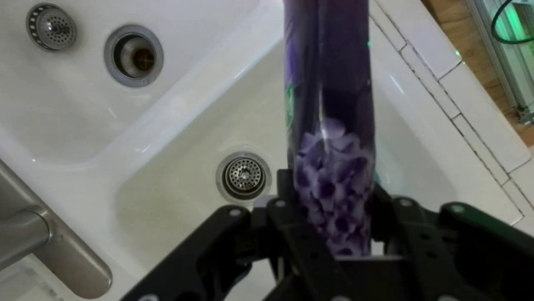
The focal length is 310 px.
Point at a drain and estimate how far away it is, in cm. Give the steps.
Pixel: (132, 48)
Endpoints: (133, 25), (133, 87)
Size in the image = 87 − 25 = 62 px
Actual size ≈ 11.4 cm
Distance from the camera = focal length × actual size / size in the image = 310 × 11.4 / 62 = 57.0 cm
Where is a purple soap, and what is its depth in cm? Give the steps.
Pixel: (328, 95)
Endpoints: (287, 129), (373, 125)
Size in the image = √((373 − 287)² + (129 − 125)²) = 86 px
Actual size ≈ 3.7 cm
Distance from the camera = focal length × actual size / size in the image = 310 × 3.7 / 86 = 13.3 cm
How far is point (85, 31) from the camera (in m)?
0.573
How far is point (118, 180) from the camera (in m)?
0.448
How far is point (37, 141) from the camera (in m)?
0.462
